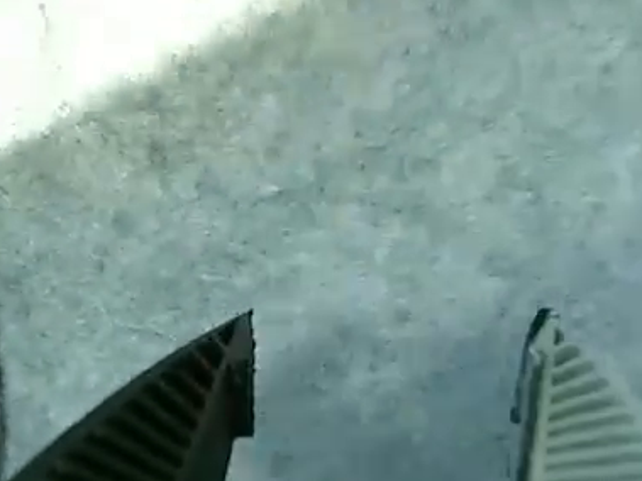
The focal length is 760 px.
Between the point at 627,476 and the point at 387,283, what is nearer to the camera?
the point at 627,476

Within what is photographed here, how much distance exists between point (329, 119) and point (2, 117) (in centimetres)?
6.7

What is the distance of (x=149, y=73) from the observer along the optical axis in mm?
150

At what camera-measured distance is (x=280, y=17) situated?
0.146m

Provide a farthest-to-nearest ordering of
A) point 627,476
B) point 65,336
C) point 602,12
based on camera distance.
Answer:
point 65,336
point 602,12
point 627,476

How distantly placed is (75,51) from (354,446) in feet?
0.336

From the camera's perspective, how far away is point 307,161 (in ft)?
0.503

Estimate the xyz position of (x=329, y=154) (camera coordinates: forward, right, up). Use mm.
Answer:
(153, 2, 17)

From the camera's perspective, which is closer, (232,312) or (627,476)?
(627,476)

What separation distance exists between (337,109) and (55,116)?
0.189 ft

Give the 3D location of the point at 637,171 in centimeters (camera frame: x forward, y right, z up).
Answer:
(15.0, 6.1, 1.3)

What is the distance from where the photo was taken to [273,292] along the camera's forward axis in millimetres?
162

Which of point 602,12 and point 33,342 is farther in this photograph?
point 33,342

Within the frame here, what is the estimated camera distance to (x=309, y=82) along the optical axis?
149mm

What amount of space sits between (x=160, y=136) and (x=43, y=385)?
64 mm

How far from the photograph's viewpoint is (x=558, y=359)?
114mm

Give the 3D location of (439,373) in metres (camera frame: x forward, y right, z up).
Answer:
(0.165, 0.025, -0.028)

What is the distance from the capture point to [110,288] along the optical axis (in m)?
0.164

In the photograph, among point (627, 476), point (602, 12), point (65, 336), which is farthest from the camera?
point (65, 336)

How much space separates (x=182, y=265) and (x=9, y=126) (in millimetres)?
45

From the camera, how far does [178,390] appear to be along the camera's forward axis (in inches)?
4.34

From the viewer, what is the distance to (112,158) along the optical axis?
0.156 metres

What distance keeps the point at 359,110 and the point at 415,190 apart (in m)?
0.019
